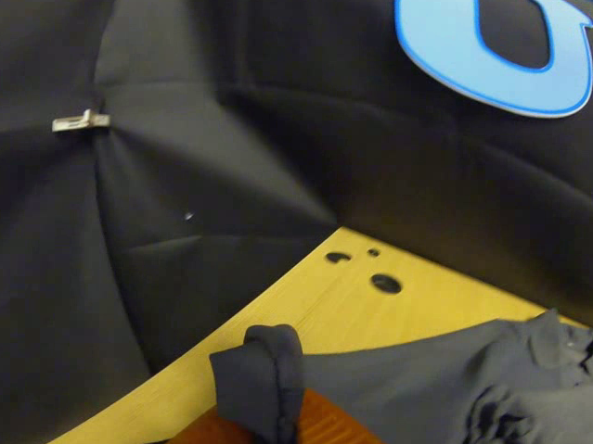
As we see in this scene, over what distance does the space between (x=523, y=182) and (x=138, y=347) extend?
2.695 feet

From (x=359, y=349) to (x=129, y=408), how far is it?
25.4 cm

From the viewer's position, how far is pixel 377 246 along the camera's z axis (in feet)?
1.801

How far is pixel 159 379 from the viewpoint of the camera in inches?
8.80

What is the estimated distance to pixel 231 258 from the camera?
573mm

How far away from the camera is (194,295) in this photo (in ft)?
1.863

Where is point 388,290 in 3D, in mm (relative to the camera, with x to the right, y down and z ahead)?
(140, 114, 422)

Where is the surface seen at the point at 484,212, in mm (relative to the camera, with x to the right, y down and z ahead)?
(296, -25, 402)

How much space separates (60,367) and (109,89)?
1.994ft

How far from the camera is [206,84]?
459mm

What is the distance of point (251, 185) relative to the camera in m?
0.532

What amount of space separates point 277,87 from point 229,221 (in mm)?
287

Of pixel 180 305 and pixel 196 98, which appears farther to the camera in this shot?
pixel 180 305

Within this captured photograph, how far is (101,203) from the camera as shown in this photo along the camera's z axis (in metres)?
0.446

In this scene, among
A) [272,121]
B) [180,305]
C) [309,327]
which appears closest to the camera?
[309,327]

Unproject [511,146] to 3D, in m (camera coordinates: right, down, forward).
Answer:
(0.295, -0.127, 0.318)

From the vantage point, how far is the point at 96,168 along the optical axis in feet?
1.389

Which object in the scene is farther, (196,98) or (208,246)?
(208,246)

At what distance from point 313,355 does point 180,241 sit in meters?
0.364

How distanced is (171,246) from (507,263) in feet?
2.031

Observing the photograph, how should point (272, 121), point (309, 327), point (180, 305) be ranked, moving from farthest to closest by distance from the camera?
point (180, 305)
point (272, 121)
point (309, 327)

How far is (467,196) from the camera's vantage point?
40.4 cm
